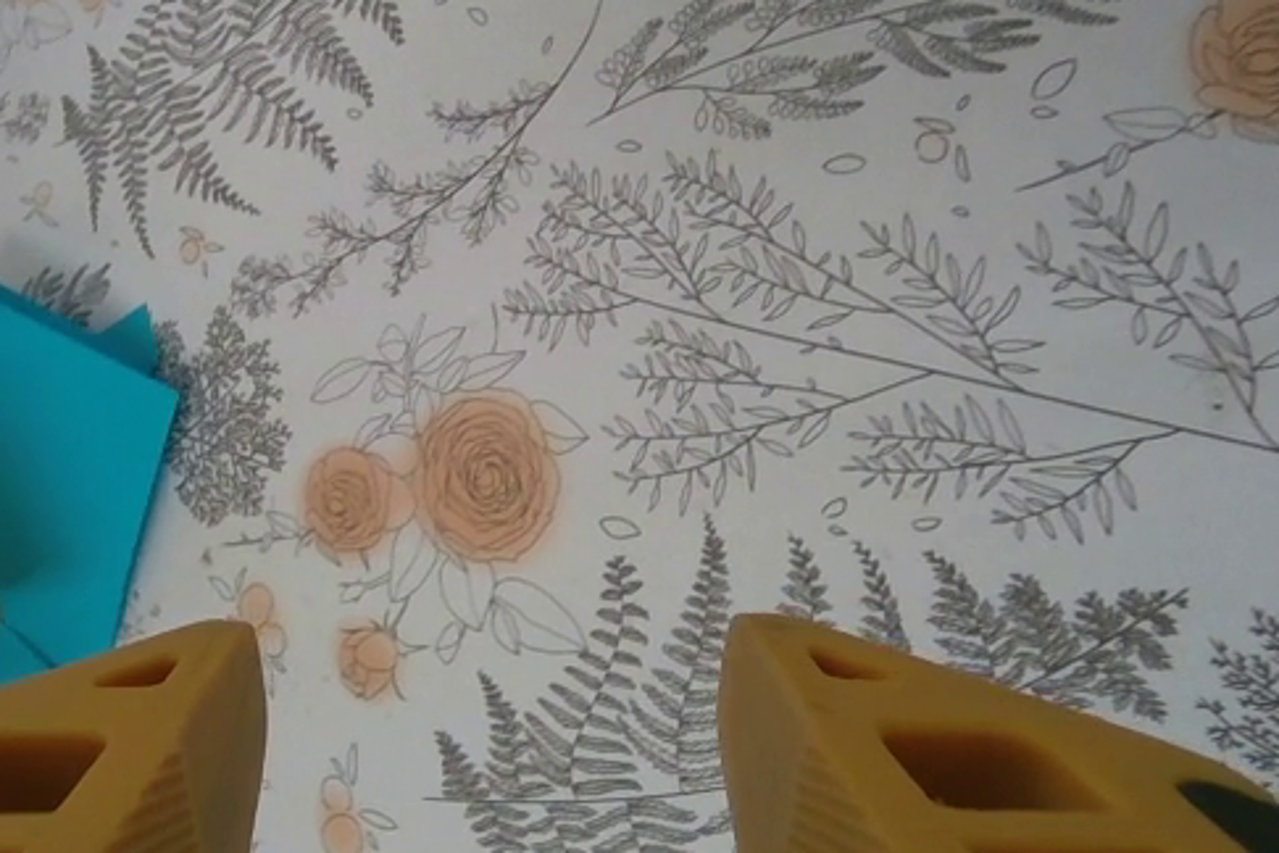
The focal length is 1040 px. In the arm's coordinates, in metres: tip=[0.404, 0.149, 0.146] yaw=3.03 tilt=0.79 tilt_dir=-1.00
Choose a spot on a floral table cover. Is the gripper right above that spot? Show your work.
Floral table cover: at (690, 148)
Spot straight below the gripper: (849, 539)
Error right in the picture ~ -0.029 m
Error up in the picture ~ 0.081 m
Picture right, in the arm's axes = (cos(yaw), sin(yaw)) = (cos(3.03), sin(3.03)) = (-0.994, 0.111)
Picture up, in the arm's axes = (-sin(yaw), cos(yaw)) = (-0.111, -0.994)
Move = error right * picture right + error up * picture up = -0.029 * (-0.994, 0.111) + 0.081 * (-0.111, -0.994) = (0.020, -0.084) m
Target = tip + move = (0.404, 0.149) + (0.020, -0.084) = (0.424, 0.065) m
Length of the move = sqrt(0.020**2 + (-0.084)**2) = 0.086 m
Lined up (within 0.02 m)? 0.086 >= 0.02, so no
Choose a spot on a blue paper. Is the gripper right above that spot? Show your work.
Blue paper: at (53, 412)
Spot straight below the gripper: (849, 539)
Error right in the picture ~ -0.222 m
Error up in the picture ~ 0.025 m
Picture right, in the arm's axes = (cos(yaw), sin(yaw)) = (cos(3.03), sin(3.03)) = (-0.994, 0.111)
Picture up, in the arm's axes = (-sin(yaw), cos(yaw)) = (-0.111, -0.994)
Move = error right * picture right + error up * picture up = -0.222 * (-0.994, 0.111) + 0.025 * (-0.111, -0.994) = (0.218, -0.049) m
Target = tip + move = (0.404, 0.149) + (0.218, -0.049) = (0.622, 0.100) m
Length of the move = sqrt(0.218**2 + (-0.049)**2) = 0.223 m
Lined up (within 0.02 m)? 0.223 >= 0.02, so no
